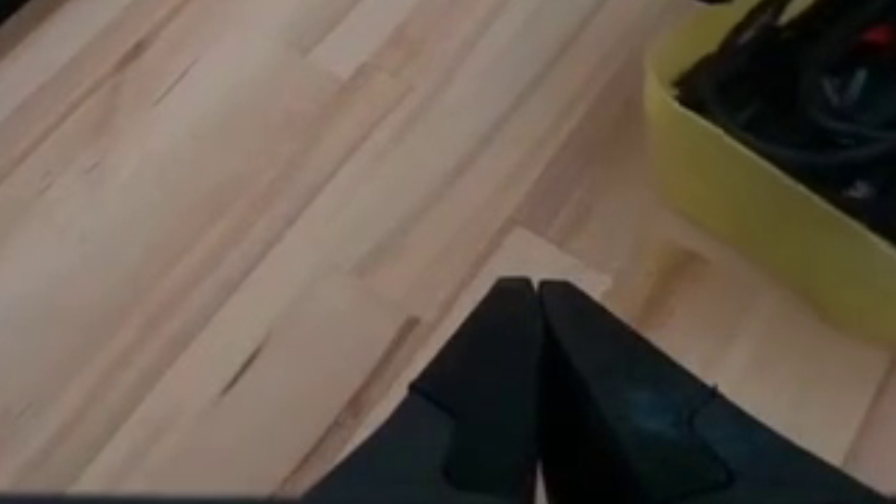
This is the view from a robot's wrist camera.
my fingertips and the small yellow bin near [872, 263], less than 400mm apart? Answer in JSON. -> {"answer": true}
